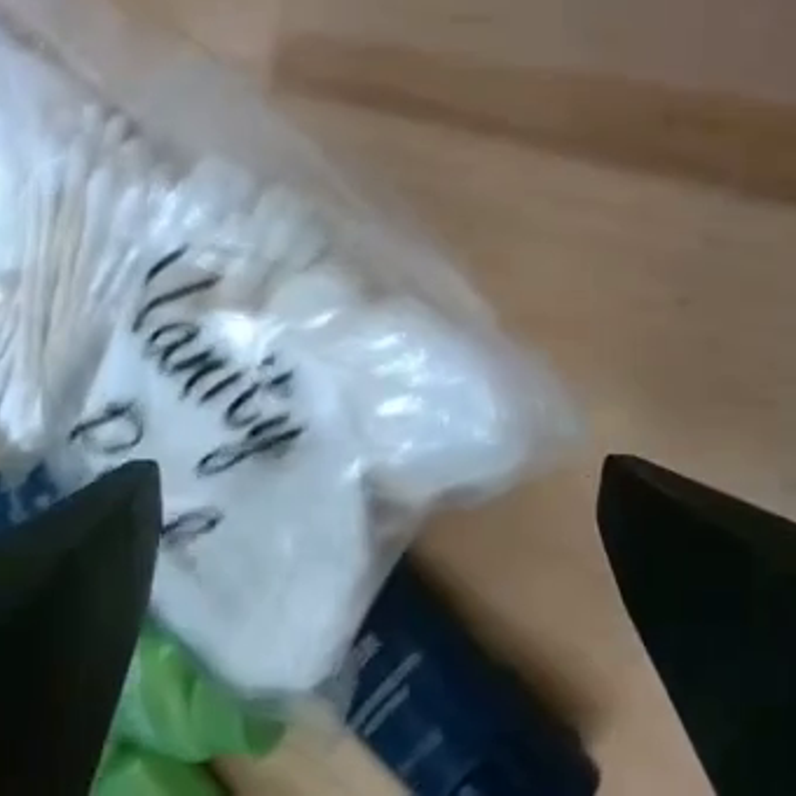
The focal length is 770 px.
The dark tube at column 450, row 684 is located 5 cm from the end effector's fingertips.
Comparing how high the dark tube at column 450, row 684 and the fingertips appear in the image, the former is lower.
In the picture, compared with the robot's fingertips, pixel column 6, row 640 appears lower.
